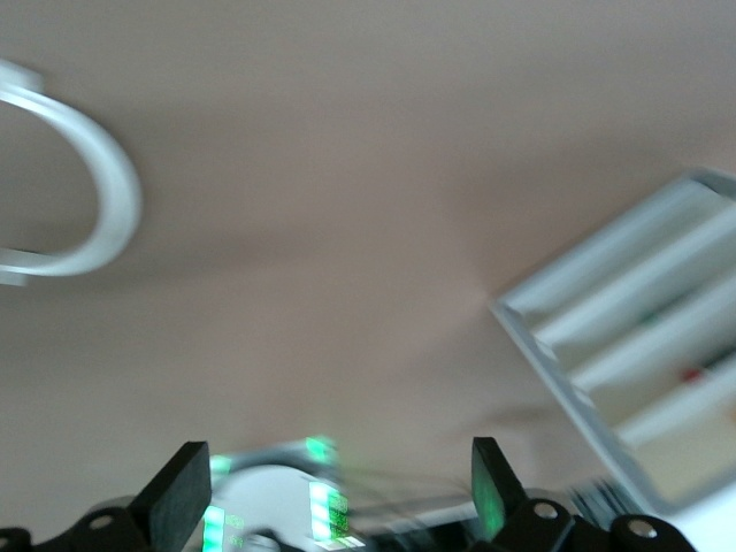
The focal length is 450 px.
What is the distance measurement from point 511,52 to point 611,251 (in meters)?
0.26

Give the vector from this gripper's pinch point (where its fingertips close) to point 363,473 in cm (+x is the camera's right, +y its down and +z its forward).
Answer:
(-0.1, 22.8, 50.7)

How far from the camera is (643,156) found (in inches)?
18.84

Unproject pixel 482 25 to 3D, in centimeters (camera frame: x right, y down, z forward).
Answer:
(9.7, -22.3, 38.7)

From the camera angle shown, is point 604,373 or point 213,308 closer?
point 604,373

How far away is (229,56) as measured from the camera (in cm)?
36.7

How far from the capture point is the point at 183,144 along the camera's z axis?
39.5cm

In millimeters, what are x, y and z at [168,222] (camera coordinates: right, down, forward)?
(-196, -56, 429)

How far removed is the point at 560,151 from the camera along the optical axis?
459mm

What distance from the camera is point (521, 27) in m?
0.39

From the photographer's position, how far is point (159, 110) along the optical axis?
37.8 centimetres

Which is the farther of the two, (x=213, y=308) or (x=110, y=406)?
(x=110, y=406)

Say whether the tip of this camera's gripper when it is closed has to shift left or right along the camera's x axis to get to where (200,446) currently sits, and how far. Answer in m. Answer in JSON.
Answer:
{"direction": "left", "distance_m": 0.046}

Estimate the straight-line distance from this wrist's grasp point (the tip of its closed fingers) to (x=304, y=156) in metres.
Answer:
0.32

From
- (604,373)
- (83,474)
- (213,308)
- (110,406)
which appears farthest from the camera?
(83,474)

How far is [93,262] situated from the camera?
0.43 metres

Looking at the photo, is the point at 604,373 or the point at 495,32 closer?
the point at 495,32

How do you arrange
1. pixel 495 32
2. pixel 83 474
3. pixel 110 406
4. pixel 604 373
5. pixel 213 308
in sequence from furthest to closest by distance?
pixel 83 474, pixel 110 406, pixel 213 308, pixel 604 373, pixel 495 32

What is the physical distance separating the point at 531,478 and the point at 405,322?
431 millimetres

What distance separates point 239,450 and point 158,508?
530mm

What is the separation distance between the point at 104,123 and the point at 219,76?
0.11 m

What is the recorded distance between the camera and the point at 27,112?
1.189ft

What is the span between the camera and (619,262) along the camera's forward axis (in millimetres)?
508

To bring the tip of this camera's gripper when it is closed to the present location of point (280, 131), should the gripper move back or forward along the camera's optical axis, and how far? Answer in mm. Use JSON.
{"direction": "forward", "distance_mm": 240}

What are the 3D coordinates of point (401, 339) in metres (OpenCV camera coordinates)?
(0.037, 0.073, 0.551)

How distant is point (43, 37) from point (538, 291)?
0.53 metres

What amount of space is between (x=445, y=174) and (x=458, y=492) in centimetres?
55.0
